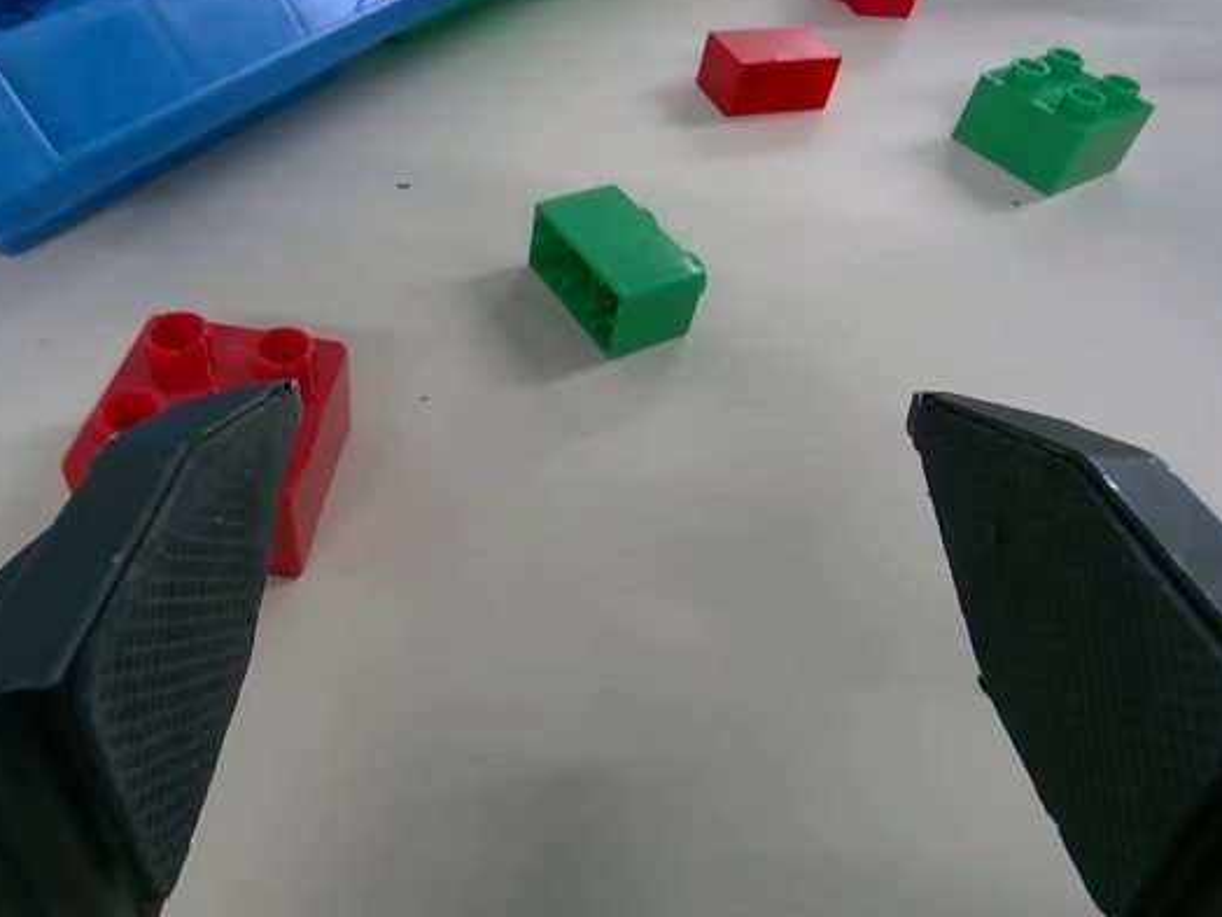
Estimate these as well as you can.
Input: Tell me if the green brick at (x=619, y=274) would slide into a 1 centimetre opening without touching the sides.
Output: No
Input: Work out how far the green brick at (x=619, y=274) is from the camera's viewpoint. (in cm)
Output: Looks like 16.4 centimetres.
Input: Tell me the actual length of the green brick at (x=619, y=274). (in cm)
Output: I'd say 3.5 centimetres.
